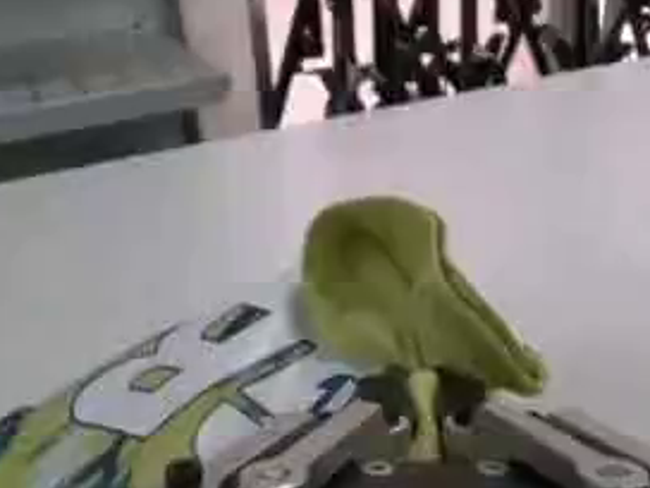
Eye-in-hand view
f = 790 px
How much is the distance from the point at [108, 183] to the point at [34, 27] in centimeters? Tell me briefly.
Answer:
That's roughly 84.0 centimetres.
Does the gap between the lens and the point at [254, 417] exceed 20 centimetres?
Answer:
Yes
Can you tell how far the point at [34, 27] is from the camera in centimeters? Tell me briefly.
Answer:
Depth: 128.4 centimetres.
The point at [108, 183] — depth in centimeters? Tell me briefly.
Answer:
I'd say 56.8 centimetres.
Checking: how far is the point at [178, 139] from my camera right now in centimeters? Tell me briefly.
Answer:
I'd say 141.8 centimetres.
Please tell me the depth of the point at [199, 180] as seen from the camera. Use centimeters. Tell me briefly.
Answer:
The depth is 56.0 centimetres.
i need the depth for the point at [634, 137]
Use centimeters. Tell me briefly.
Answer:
About 57.9 centimetres.
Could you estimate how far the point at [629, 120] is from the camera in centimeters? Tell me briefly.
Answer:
Close to 61.4 centimetres.
